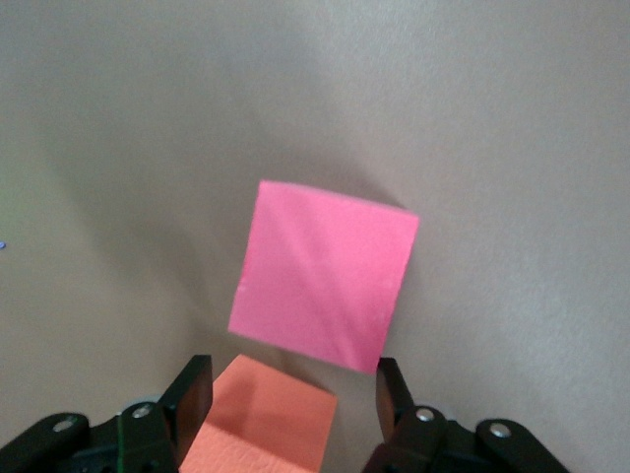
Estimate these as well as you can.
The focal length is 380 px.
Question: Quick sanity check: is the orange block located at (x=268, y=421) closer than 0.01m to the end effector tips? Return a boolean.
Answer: false

